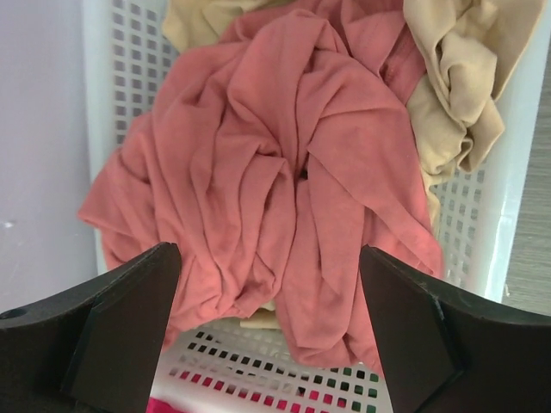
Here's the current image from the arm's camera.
far object the crumpled salmon-red t-shirt @ <275, 172> vs the beige t-shirt @ <457, 77>:
the crumpled salmon-red t-shirt
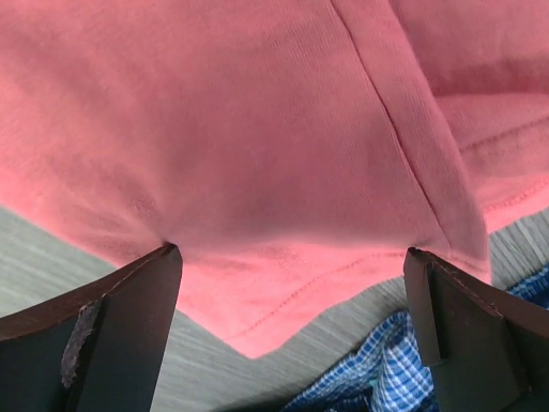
far object point <194, 14> vs point <115, 222>:
point <115, 222>
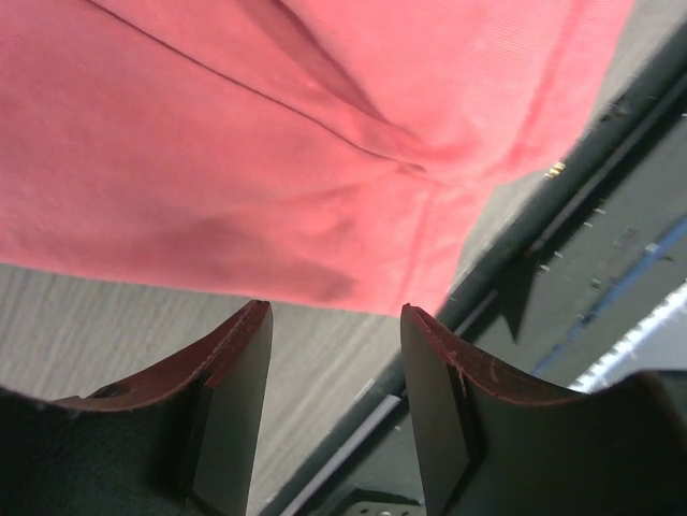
far object point <203, 435> vs the hem @ <428, 215>:
the hem @ <428, 215>
